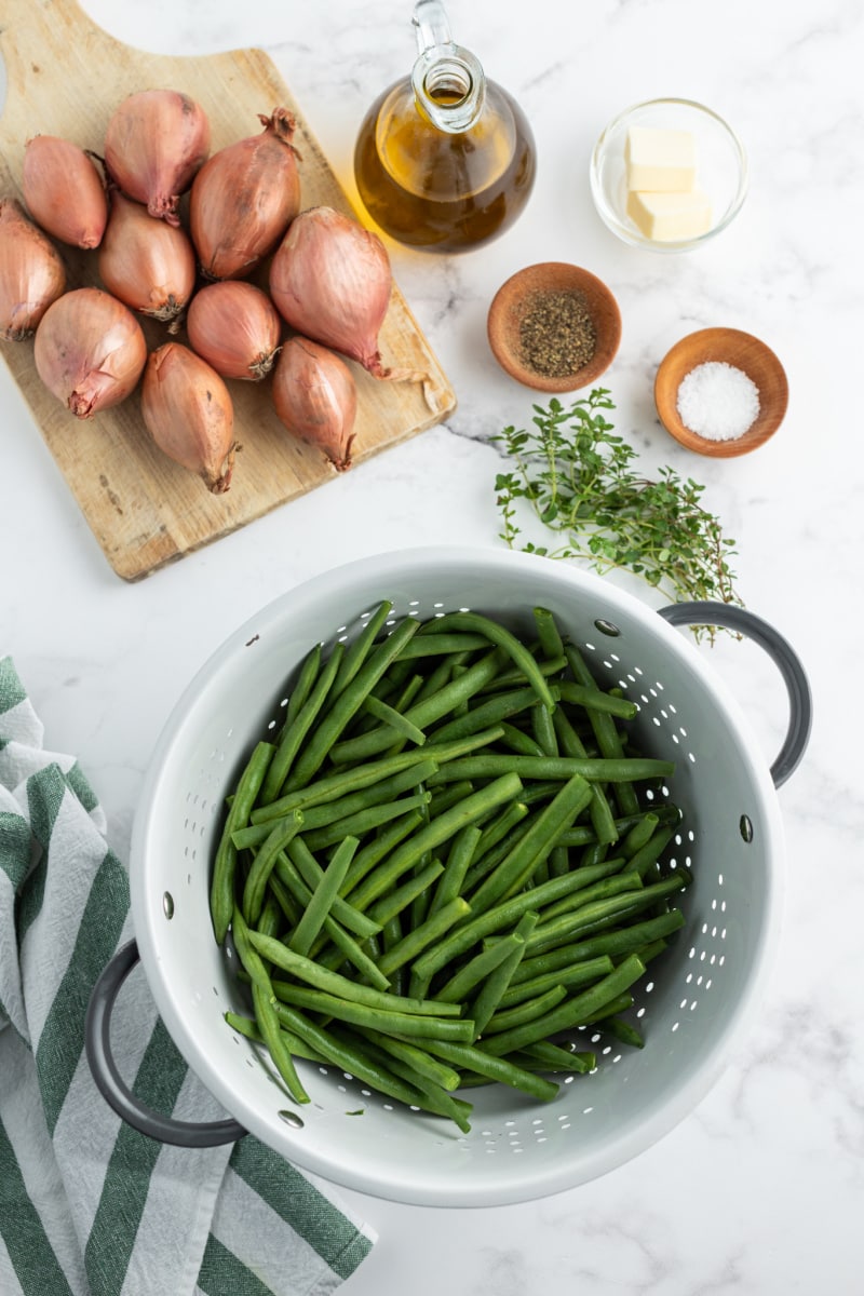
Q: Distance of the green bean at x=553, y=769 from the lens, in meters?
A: Looks like 0.736 m.
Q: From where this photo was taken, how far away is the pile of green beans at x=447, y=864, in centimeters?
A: It's about 73.0 cm away.
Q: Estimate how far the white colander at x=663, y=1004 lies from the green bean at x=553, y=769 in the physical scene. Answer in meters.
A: 0.112 m or so.
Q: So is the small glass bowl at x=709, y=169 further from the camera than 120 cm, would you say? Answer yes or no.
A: No.
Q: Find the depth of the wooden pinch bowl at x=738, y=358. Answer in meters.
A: Somewhere near 0.848 m.
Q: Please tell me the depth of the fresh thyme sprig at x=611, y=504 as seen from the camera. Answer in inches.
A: I'd say 32.8 in.
